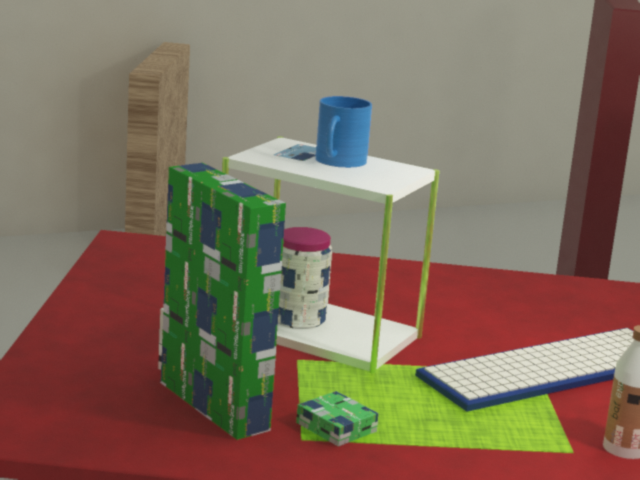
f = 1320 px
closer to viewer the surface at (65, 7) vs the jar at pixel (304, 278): the jar at pixel (304, 278)
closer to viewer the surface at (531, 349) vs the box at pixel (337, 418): the box at pixel (337, 418)
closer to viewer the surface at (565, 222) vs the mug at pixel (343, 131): the mug at pixel (343, 131)
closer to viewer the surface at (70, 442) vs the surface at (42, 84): the surface at (70, 442)
